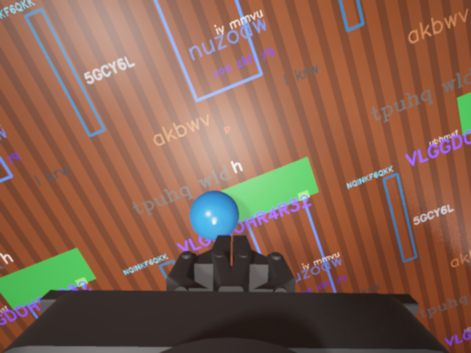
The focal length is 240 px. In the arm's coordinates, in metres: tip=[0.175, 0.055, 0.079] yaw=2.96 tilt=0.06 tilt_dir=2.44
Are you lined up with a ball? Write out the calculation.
Ball: at (214, 215)
Going straight down, the gripper lands at: (228, 214)
Gap right in the picture ≈ -0.011 m
Gap up in the picture ≈ 0.001 m
Picture right, in the arm's axes = (cos(yaw), sin(yaw)) = (cos(2.96), sin(2.96)) = (-0.984, 0.181)
Picture up, in the arm's axes = (-sin(yaw), cos(yaw)) = (-0.181, -0.984)
Move = gap right · picture right + gap up · picture up = -0.011 · (-0.984, 0.181) + 0.001 · (-0.181, -0.984) = (0.011, -0.003) m
Target = tip + move = (0.175, 0.055) + (0.011, -0.003) = (0.186, 0.052) m
Length of the move = √(0.011² + (-0.003)²) = 0.011 m
Lined up (within 0.02 m)? 0.011 < 0.02, so yes
